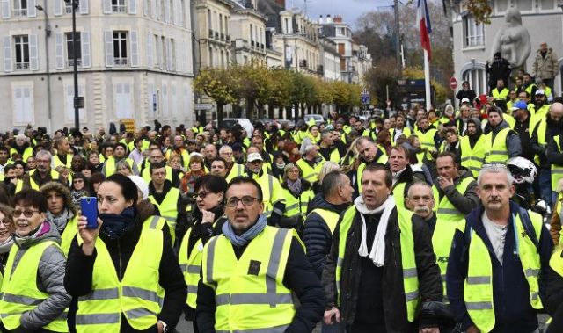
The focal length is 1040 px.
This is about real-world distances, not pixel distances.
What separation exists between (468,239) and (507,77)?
23358mm

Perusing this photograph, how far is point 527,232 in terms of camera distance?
598 cm

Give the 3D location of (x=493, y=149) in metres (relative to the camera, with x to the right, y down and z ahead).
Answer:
(2.85, -0.22, 13.98)

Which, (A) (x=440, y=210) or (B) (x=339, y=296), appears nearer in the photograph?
(B) (x=339, y=296)

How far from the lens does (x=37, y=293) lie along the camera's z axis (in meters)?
6.35

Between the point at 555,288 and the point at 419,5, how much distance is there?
24599 millimetres

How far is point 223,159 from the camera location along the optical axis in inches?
462

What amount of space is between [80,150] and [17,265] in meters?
15.9

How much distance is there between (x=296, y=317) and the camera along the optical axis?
18.1 feet

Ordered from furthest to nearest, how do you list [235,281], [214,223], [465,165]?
[465,165] → [214,223] → [235,281]

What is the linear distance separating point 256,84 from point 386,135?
5250 centimetres

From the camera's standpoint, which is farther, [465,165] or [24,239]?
[465,165]

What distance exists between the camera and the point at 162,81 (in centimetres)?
6419

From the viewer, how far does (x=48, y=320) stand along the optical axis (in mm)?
6270

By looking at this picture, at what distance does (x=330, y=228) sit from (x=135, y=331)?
230cm

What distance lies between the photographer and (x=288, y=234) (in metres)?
5.70

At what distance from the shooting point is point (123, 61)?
2379 inches

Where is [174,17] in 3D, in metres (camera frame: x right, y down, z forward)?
(-6.82, -9.55, 66.56)

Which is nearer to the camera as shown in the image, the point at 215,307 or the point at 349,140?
the point at 215,307

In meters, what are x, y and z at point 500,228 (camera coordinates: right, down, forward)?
(1.26, 0.36, 6.00)

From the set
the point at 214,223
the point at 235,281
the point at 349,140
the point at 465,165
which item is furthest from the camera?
the point at 349,140

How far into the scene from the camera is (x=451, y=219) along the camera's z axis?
8.97m

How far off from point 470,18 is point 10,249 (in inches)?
1640
